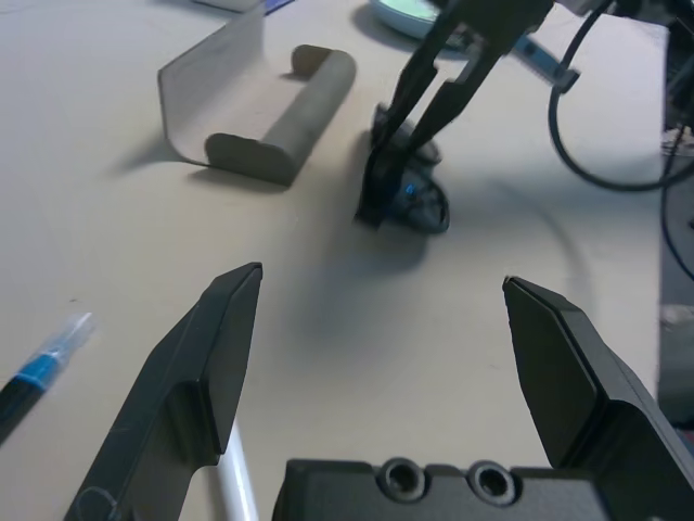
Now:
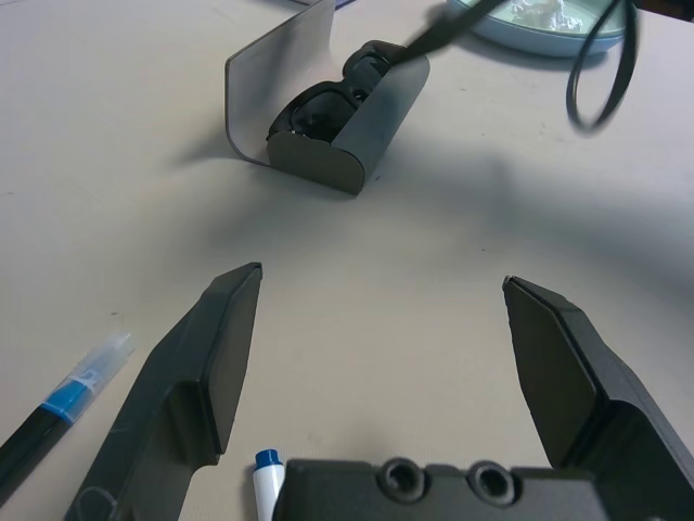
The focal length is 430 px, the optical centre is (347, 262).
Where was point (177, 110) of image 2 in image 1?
[120, 118]
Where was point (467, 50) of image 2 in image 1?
[394, 48]
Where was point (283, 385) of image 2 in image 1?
hidden
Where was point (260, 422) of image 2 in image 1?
hidden
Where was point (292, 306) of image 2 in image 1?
hidden
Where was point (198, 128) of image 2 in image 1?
[142, 134]
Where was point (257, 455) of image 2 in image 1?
hidden
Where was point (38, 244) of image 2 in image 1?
out of view
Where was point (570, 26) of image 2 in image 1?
hidden
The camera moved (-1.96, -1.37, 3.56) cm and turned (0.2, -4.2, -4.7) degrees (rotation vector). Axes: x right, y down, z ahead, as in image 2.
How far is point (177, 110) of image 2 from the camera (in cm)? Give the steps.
Same point in image 1: (120, 118)
Lens distortion: small
Without the rotation = (120, 118) rotated by (-0.2, 4.2, 4.7) degrees = (171, 108)
Shift in x = 171 - 177 = -6 px, too small to triangulate
Depth by eye: about 31.0 cm
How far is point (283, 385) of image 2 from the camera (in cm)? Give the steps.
Same point in image 1: hidden, so can't triangulate
Depth by eye: about 17.5 cm
